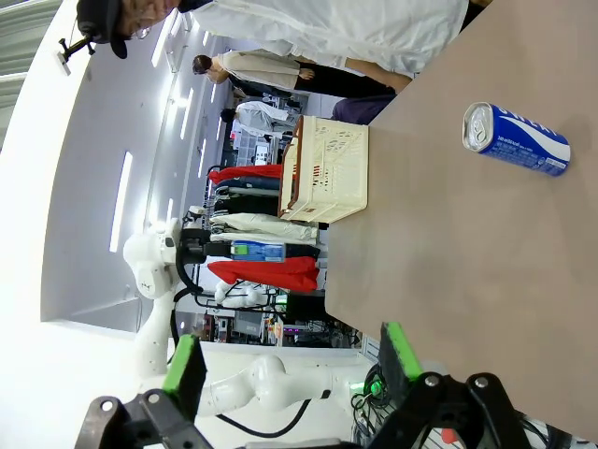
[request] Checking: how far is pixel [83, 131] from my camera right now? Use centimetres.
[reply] About 219.6 centimetres from the camera.
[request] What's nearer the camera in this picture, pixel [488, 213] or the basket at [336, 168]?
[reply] Pixel [488, 213].
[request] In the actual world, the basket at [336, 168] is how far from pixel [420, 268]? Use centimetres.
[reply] Just about 40.5 centimetres.
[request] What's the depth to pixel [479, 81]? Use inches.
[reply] 17.8 inches.
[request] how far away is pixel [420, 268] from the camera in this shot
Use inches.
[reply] 24.5 inches, roughly.
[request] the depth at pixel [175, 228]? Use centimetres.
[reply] Close to 80.6 centimetres.
